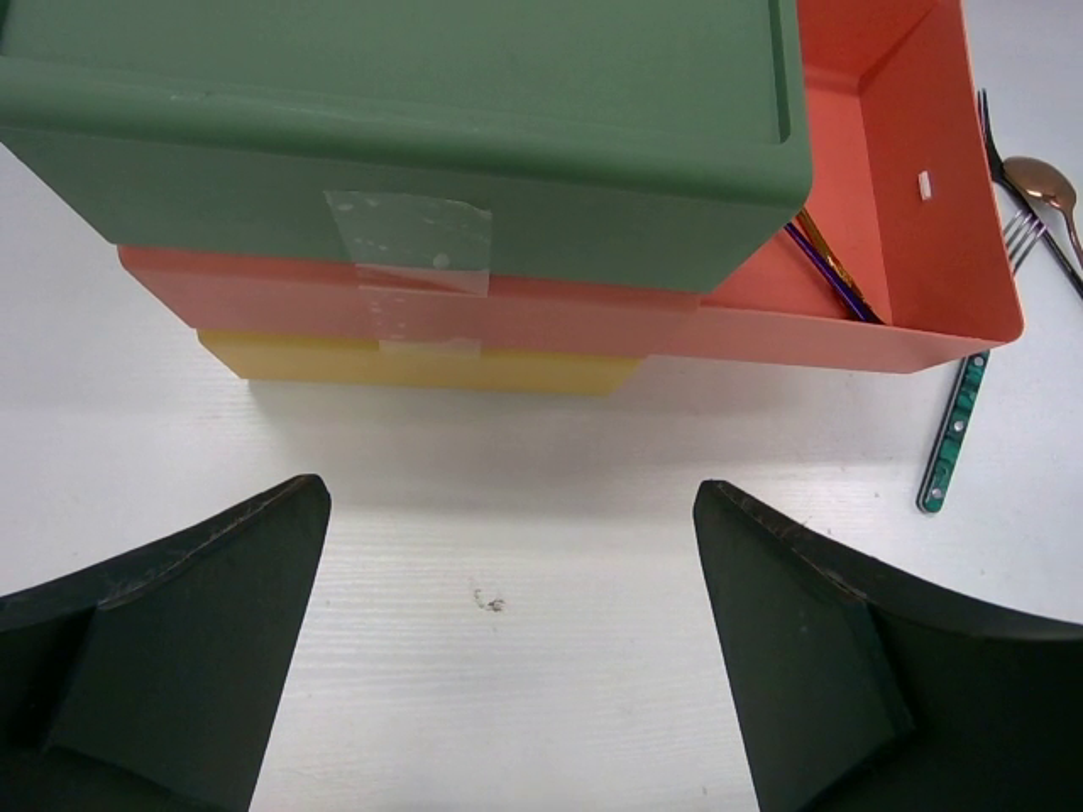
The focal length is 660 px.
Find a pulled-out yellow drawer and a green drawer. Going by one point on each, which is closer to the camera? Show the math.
Pulled-out yellow drawer: pixel (254, 356), depth ~ 29.4 cm
Green drawer: pixel (618, 142), depth ~ 15.9 cm
Depths: 15.9 < 29.4
Answer: green drawer
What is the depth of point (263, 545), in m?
0.116
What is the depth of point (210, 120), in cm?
14.6
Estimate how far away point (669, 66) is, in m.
0.168
